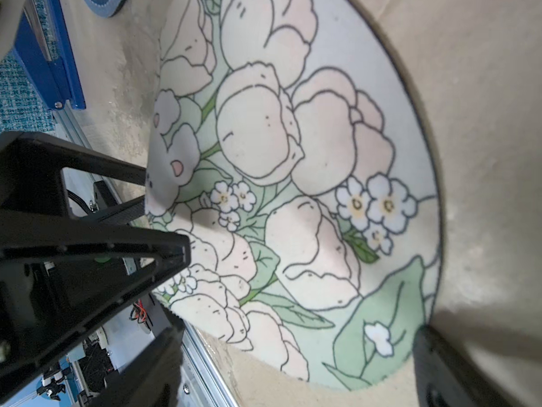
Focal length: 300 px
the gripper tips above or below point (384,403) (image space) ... Above.
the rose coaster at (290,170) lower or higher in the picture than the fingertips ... Higher.
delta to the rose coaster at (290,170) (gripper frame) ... Left by 0.4 cm / up by 3.8 cm / forward by 4.5 cm.
